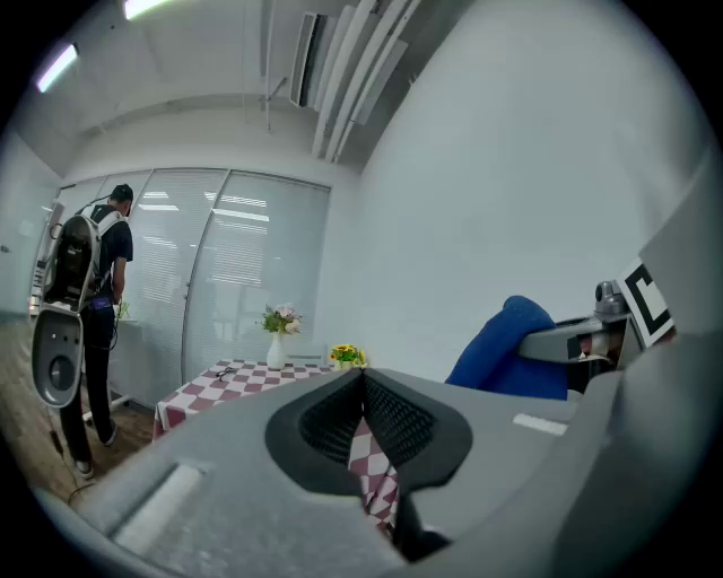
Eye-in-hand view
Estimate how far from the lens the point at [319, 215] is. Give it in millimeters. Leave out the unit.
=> 1526
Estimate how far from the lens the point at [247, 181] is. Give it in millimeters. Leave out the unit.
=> 1324
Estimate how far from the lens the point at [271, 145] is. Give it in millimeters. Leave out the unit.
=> 1417
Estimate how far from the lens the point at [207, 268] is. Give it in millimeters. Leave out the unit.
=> 1105
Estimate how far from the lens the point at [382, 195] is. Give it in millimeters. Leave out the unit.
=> 1050
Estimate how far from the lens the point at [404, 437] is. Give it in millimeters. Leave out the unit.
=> 64
